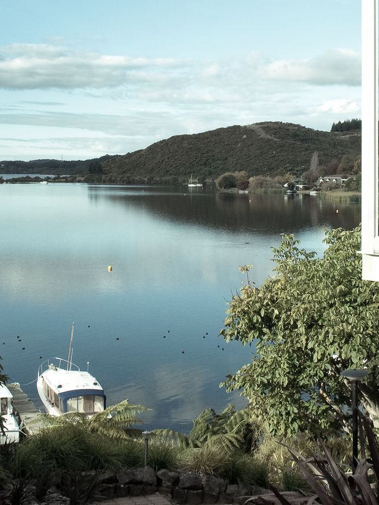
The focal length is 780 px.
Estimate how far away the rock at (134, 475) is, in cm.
721.9
